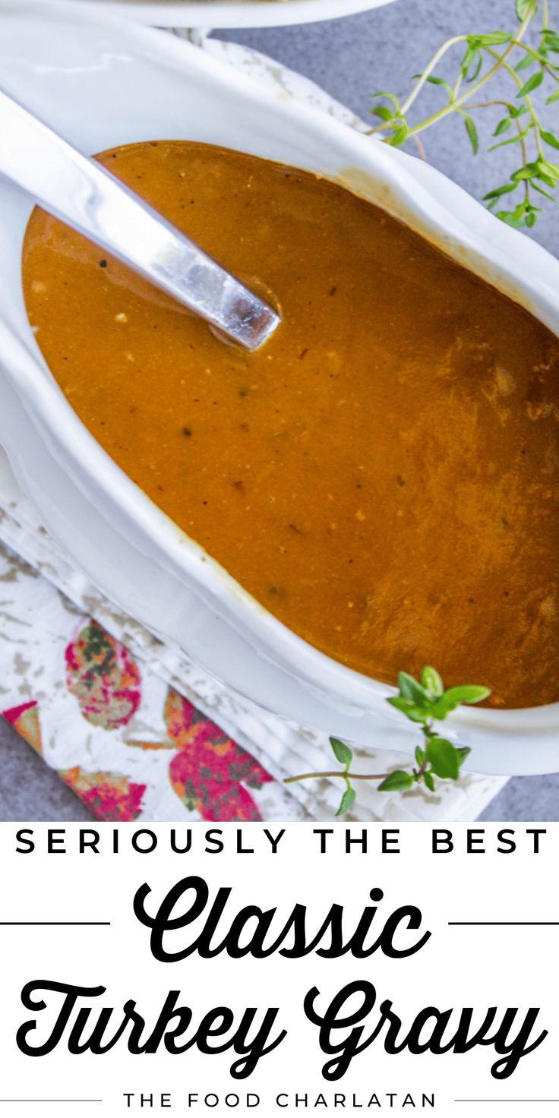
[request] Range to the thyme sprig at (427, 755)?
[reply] From the viewpoint of this photo, the thyme sprig at (427, 755) is 0.382 m away.
